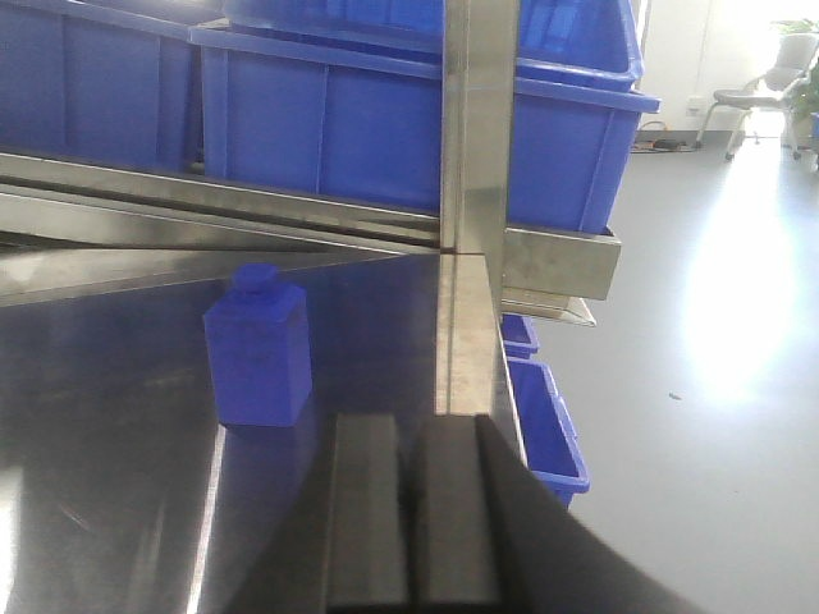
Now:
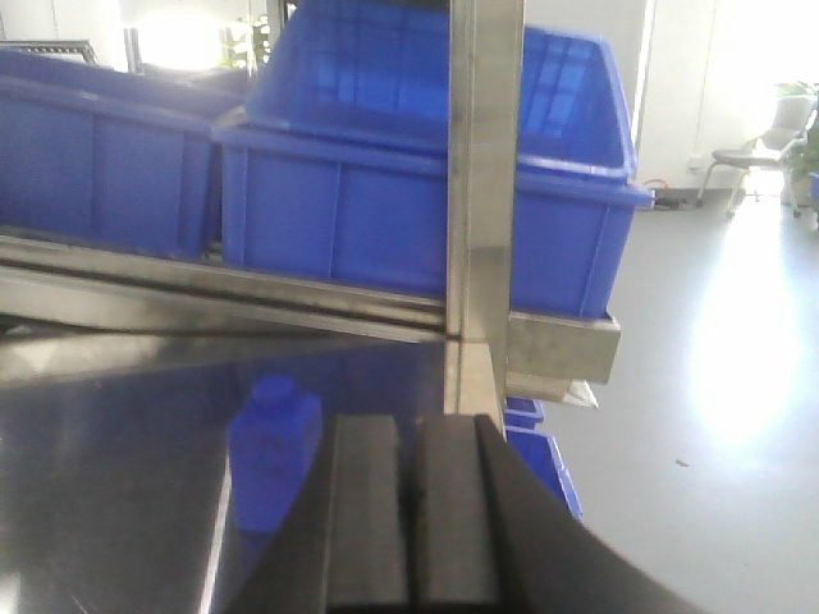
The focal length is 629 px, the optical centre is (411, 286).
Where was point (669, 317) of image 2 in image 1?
[666, 258]
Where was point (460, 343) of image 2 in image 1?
[454, 255]
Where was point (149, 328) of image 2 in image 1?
[129, 242]
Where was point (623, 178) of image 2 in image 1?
[629, 82]
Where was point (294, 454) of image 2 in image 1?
[278, 343]
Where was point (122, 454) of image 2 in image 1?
[99, 357]
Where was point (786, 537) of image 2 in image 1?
[777, 468]
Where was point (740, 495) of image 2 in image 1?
[732, 428]
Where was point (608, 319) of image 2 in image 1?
[609, 234]
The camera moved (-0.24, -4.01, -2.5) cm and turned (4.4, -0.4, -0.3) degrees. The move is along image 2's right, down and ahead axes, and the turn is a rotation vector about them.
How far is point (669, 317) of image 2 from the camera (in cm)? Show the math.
In image 1: (666, 258)
Lens distortion: small
With the camera's turn undone = (666, 258) rotated by (-4.4, 0.4, 0.3) degrees = (671, 308)
Shift in y = 308 - 317 = -9 px, too small to triangulate
Depth: about 268.1 cm
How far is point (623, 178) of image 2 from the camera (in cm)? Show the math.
In image 1: (629, 82)
Lens distortion: small
With the camera's turn undone = (629, 82) rotated by (-4.4, 0.4, 0.3) degrees = (630, 135)
Shift in y = 135 - 178 = -43 px
Pixels from centre = 135 - 286 = -151 px
Depth = (focal length * move down - pixels from centre * move ahead) / shift = (629 * (-4.01) - (-151) * (-2.5)) / (-43) = (-2522.29 - 377.5) / (-43) = -2899.79 / (-43) = 67.4 cm
